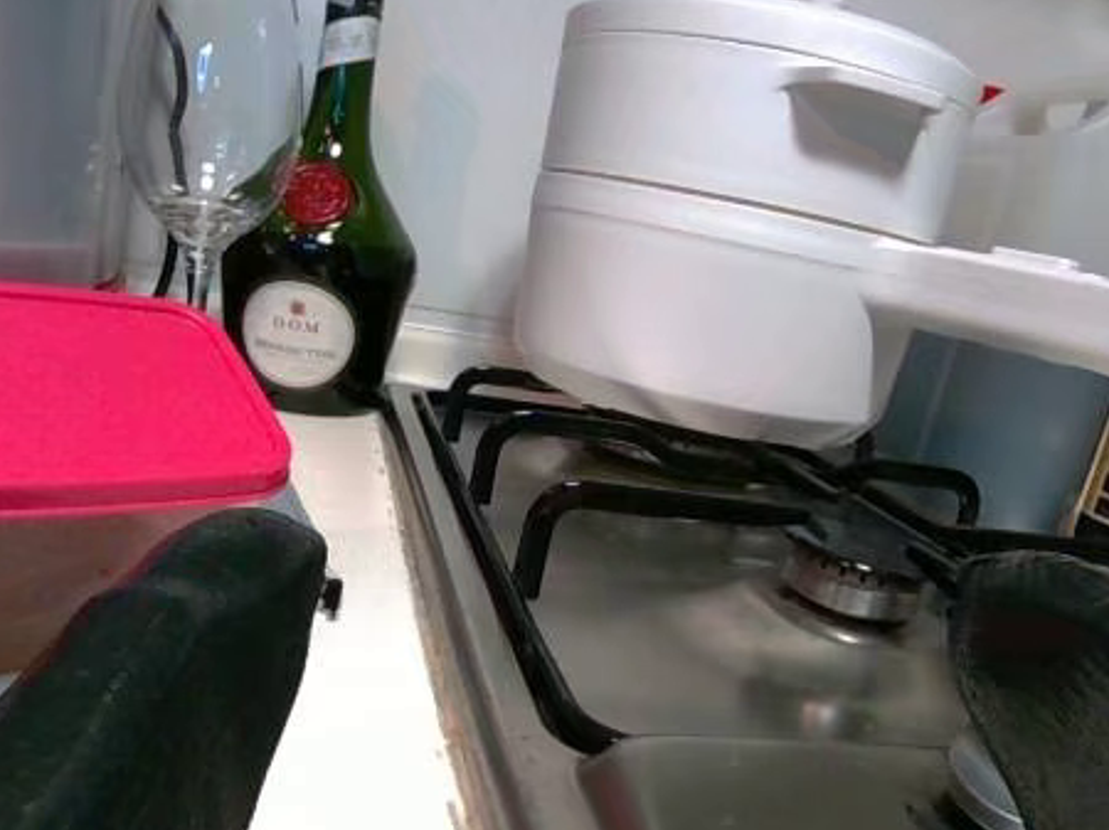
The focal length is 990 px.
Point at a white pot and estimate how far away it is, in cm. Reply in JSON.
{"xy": [789, 102], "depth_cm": 38.0}
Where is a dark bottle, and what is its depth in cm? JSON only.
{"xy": [319, 282], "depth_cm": 48.7}
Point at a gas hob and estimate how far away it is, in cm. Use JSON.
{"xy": [691, 631], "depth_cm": 30.0}
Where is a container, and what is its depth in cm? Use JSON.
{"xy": [11, 434], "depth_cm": 18.7}
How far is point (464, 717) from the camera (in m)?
0.235
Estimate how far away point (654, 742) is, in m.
0.212
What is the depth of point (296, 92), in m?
0.460
